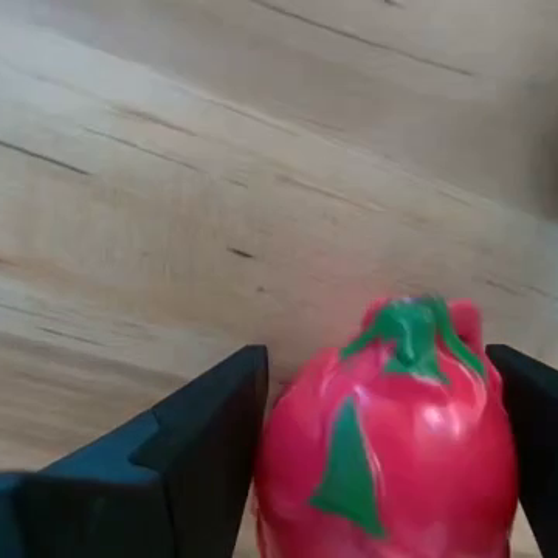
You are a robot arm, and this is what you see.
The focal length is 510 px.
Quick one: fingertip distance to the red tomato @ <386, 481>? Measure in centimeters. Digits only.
4
